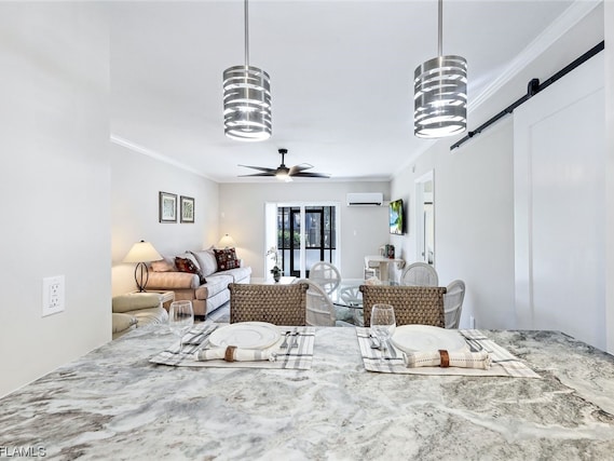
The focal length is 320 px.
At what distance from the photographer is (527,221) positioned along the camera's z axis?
5.71 ft

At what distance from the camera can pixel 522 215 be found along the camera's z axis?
70.2 inches

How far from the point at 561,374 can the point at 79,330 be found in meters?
1.64

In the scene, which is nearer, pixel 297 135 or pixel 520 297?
pixel 520 297

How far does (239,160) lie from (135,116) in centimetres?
212

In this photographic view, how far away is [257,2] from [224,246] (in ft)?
20.5

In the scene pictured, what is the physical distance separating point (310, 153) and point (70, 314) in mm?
4157

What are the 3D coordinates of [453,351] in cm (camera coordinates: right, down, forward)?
(51, 42, 106)

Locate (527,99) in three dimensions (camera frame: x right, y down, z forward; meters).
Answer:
(1.38, -0.82, 1.91)

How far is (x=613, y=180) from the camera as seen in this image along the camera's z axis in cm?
105

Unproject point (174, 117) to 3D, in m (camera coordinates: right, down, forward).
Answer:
(-1.40, -1.20, 3.40)

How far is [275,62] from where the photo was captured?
223 cm

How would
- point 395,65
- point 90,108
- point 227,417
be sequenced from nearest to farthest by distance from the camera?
point 227,417, point 90,108, point 395,65

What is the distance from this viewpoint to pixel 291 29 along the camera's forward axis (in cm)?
186

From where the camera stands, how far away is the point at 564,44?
67.4 inches

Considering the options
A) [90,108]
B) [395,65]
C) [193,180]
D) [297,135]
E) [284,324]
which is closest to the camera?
[90,108]

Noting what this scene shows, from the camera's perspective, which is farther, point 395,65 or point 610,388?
point 395,65

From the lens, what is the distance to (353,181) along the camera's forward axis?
752 centimetres

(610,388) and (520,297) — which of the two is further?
(520,297)

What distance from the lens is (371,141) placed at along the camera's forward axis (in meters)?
4.28

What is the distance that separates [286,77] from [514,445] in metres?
2.51

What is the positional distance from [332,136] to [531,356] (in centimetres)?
343

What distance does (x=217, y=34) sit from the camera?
6.27ft
